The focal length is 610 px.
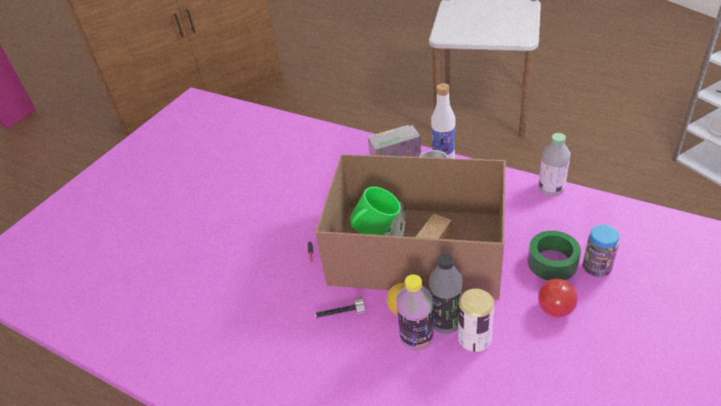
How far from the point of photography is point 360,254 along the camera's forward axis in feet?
4.173

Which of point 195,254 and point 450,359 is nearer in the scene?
point 450,359

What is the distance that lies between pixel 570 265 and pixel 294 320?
59.7 cm

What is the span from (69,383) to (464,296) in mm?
1491

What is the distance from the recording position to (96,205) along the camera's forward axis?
5.430 feet

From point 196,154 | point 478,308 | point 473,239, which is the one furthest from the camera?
point 196,154

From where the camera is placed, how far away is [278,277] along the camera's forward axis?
1398 mm

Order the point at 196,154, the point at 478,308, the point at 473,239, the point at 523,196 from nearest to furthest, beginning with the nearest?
the point at 478,308, the point at 473,239, the point at 523,196, the point at 196,154

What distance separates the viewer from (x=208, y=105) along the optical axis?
1.970 m

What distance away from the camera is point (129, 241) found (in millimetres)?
1537

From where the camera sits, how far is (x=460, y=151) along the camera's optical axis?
8.823 feet

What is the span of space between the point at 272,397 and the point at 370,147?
0.727 meters

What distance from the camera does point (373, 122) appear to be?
9.584 ft

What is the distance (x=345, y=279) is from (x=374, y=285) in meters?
0.065

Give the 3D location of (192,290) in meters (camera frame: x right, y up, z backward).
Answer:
(-0.385, -0.200, -1.395)

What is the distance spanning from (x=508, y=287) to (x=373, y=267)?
0.295 m

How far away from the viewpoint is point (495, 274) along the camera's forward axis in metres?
1.240

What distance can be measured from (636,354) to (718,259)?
0.332 m

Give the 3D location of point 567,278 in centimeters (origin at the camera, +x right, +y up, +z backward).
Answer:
(44.7, -16.2, -131.0)

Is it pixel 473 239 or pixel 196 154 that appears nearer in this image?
pixel 473 239

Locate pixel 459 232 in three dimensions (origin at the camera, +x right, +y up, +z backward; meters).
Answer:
(0.236, -0.070, -1.442)

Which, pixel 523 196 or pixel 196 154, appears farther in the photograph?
pixel 196 154

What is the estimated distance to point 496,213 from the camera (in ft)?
4.822
